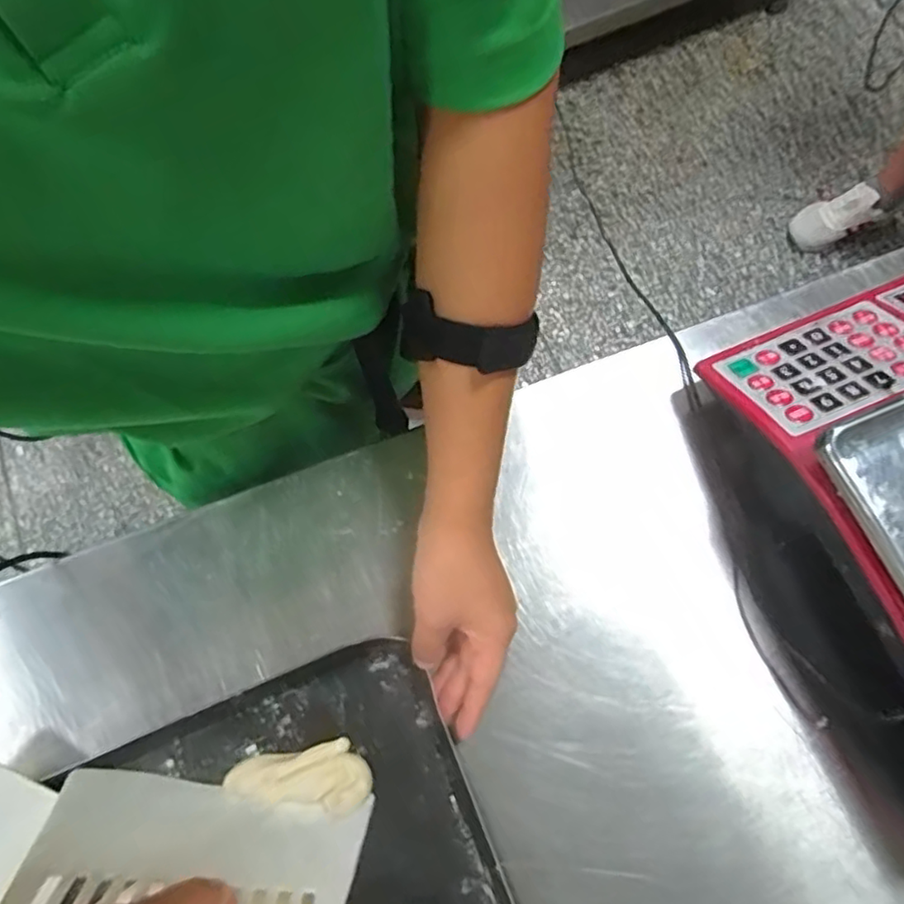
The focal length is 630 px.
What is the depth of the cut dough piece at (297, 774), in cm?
37.0
